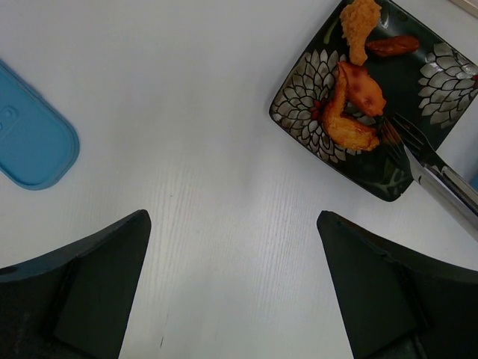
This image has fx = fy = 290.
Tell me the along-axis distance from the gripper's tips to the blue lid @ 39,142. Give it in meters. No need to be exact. 0.19 meters
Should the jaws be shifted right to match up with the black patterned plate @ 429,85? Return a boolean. true
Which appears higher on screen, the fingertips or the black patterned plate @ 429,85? the black patterned plate @ 429,85
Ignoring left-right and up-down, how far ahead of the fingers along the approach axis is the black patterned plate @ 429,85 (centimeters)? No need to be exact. 23 centimeters
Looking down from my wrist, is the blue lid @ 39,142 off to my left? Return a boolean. true
